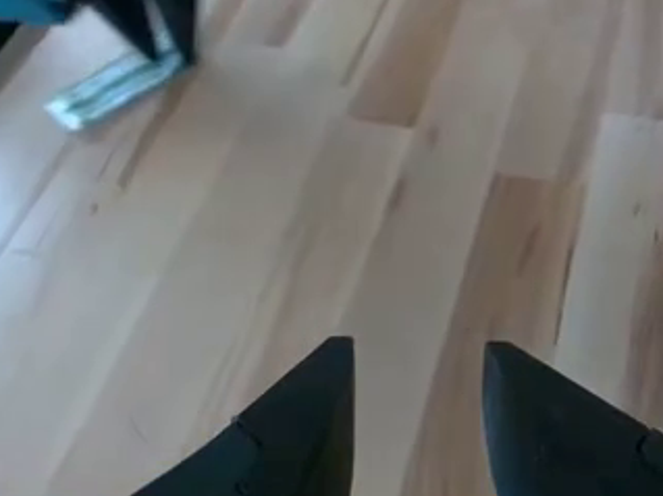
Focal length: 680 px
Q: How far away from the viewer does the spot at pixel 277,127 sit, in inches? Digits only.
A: 14.2
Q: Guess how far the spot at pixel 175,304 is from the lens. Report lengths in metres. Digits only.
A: 0.310
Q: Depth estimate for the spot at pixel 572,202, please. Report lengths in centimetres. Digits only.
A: 30.3
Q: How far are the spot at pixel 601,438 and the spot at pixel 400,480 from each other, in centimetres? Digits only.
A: 19.0
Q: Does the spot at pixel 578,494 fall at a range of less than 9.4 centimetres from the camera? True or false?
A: True
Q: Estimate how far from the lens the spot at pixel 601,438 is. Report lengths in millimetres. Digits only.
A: 70
